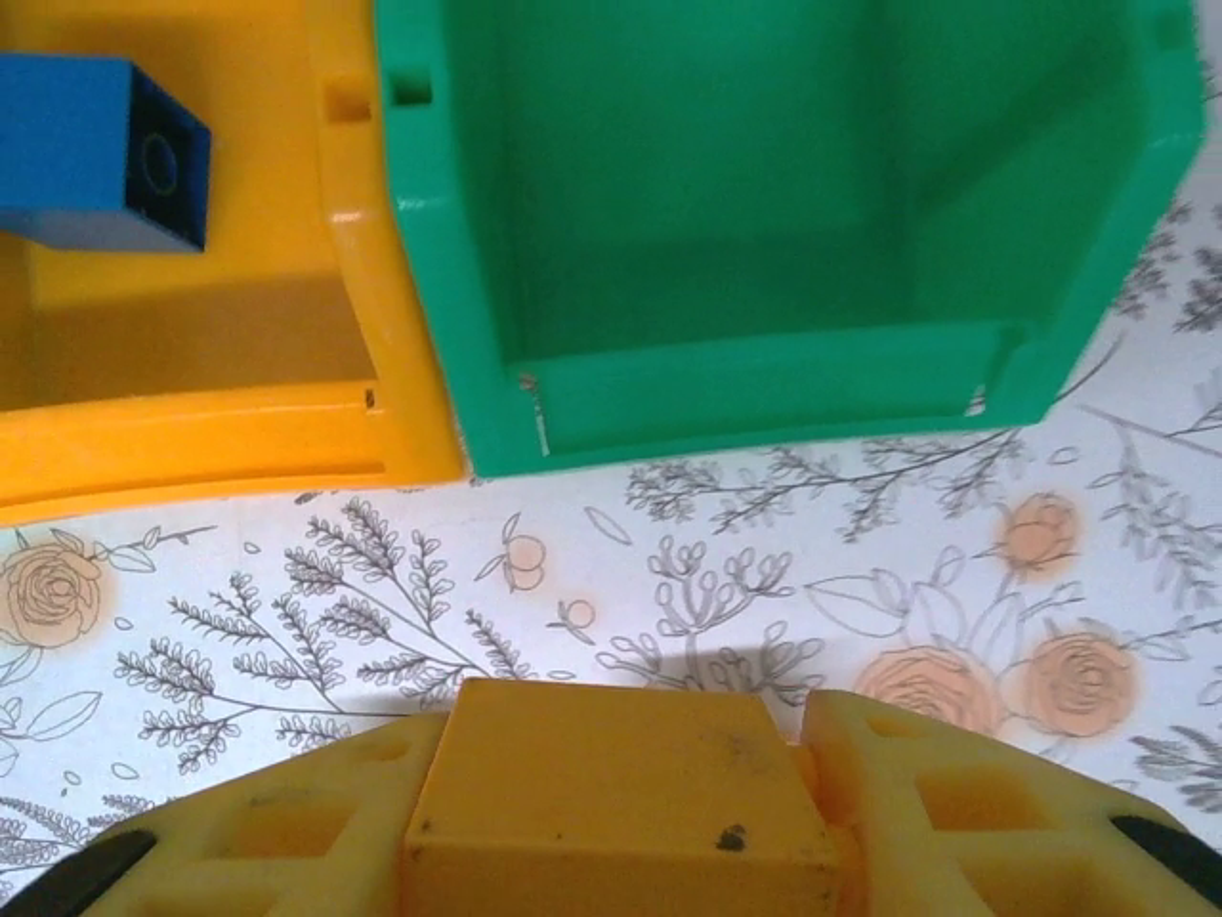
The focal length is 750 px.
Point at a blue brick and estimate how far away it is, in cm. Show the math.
Location: (86, 153)
Opposite edges: (105, 58), (105, 249)
Size in pixels = 249 - 58 = 191 px
Actual size ≈ 4.2 cm
Distance from the camera = focal length * actual size / size in pixels = 750 * 4.2 / 191 = 16.5 cm
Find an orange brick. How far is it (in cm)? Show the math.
Location: (615, 812)
Opposite edges: (421, 798), (810, 798)
Size in pixels = 810 - 421 = 389 px
Actual size ≈ 3.6 cm
Distance from the camera = focal length * actual size / size in pixels = 750 * 3.6 / 389 = 6.9 cm
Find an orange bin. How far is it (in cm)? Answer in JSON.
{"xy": [191, 449], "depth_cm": 14.8}
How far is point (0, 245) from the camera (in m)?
0.174
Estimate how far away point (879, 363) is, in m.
0.145
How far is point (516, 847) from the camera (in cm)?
6.0
